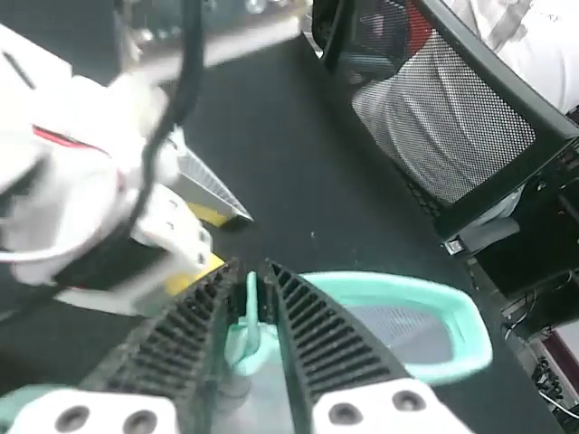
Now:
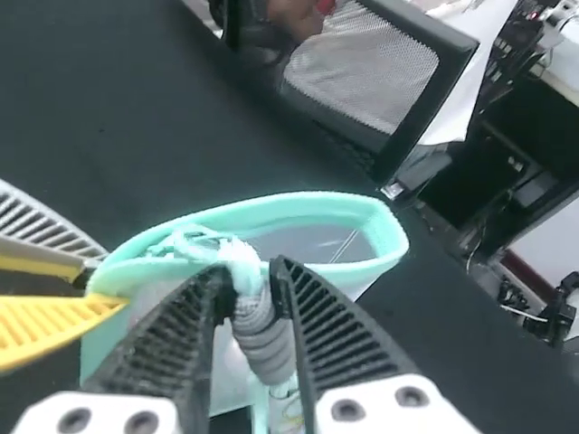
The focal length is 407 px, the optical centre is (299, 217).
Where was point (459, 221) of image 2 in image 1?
[507, 289]
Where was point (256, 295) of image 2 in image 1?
moved
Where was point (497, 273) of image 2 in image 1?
[535, 353]
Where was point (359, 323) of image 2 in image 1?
on the gripper
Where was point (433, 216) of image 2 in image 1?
[482, 276]
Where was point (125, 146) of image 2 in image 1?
[221, 153]
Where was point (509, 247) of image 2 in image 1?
[556, 329]
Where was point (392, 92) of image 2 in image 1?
[479, 156]
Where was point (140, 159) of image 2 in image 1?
[232, 169]
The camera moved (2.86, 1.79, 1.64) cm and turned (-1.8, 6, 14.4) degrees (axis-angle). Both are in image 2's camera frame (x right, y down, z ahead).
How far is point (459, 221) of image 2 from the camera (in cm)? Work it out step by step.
In image 1: (507, 289)
Lens distortion: small
Without the rotation = (507, 289) rotated by (1.8, -6, -14.4) degrees = (465, 227)
Disparity in x = 465 - 459 = 6 px, too small to triangulate
Depth: about 140.8 cm
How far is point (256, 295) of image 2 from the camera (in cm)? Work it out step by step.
In image 1: it moved, so can't triangulate
Depth: about 12.2 cm
